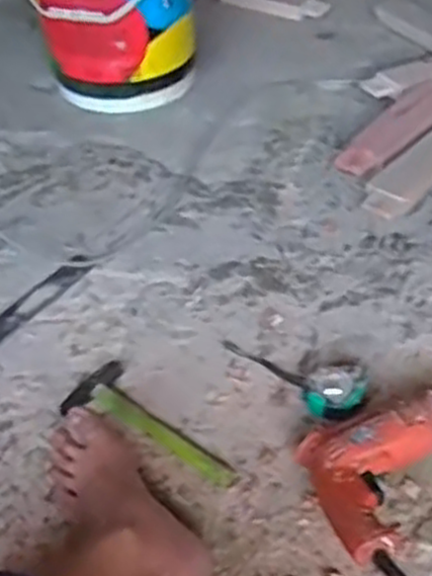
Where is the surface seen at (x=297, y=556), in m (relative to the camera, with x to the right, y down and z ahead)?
(0.084, 0.276, 0.800)

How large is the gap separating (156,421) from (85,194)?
0.497 meters

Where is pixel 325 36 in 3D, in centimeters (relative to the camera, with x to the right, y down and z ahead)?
(23.7, -53.9, 173.3)

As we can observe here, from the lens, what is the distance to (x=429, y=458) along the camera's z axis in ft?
2.865

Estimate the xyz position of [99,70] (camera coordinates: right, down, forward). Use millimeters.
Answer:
(-207, -390, 1478)

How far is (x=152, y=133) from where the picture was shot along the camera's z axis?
1448mm

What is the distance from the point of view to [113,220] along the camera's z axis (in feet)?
4.117

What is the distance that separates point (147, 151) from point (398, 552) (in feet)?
2.780

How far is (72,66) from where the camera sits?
148.3 centimetres

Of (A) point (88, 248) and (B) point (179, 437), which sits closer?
(B) point (179, 437)

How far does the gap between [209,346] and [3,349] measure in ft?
0.883

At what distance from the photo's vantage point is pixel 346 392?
91.4 cm

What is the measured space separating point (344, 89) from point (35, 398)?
90.9 centimetres

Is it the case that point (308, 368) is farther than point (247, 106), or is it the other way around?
point (247, 106)

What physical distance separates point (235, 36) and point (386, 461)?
1.178 m

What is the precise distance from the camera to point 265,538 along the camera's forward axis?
0.820 meters

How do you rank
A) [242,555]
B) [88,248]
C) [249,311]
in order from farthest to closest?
[88,248] → [249,311] → [242,555]

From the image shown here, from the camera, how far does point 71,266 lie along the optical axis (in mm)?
1160

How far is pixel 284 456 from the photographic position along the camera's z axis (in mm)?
884

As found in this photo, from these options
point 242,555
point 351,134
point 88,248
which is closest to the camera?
point 242,555

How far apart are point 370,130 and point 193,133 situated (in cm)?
31.8

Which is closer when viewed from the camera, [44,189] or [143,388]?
[143,388]

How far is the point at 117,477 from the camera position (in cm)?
80.3
